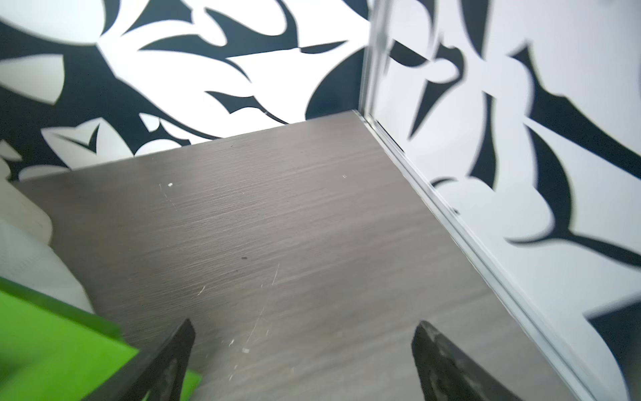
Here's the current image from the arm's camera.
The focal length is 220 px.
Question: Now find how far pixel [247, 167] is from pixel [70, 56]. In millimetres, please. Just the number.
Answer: 316

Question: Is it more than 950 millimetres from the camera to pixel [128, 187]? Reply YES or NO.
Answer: NO

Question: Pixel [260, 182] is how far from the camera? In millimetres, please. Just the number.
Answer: 401

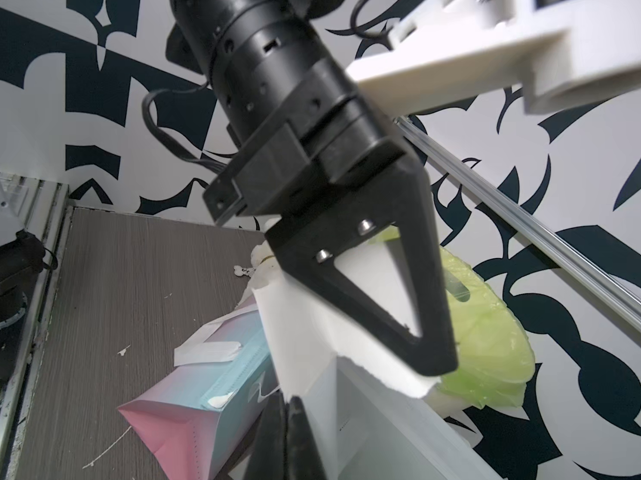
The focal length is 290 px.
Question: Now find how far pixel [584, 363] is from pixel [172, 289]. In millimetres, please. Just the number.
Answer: 729

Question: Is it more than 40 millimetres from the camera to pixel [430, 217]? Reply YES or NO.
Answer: YES

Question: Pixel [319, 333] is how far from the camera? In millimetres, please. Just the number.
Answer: 132

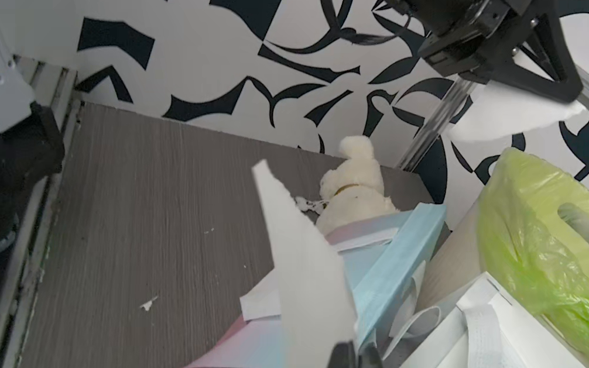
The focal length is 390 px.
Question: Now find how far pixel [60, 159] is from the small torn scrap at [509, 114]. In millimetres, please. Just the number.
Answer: 404

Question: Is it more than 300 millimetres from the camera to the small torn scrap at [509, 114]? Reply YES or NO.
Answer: NO

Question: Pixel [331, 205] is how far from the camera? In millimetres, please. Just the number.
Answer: 616

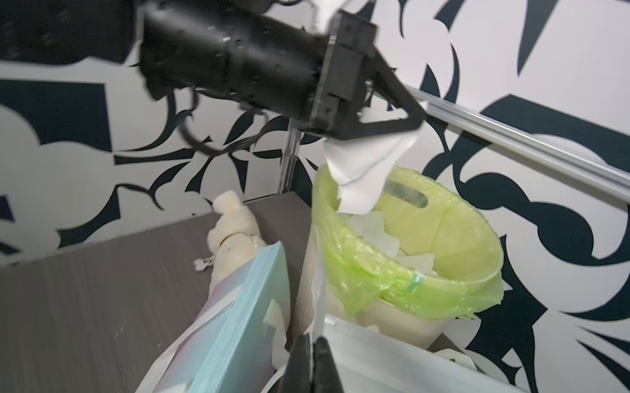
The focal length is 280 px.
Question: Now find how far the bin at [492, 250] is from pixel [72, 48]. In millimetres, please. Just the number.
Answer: 450

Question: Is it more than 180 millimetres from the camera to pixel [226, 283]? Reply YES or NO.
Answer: YES

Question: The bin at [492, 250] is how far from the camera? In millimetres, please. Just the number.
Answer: 368

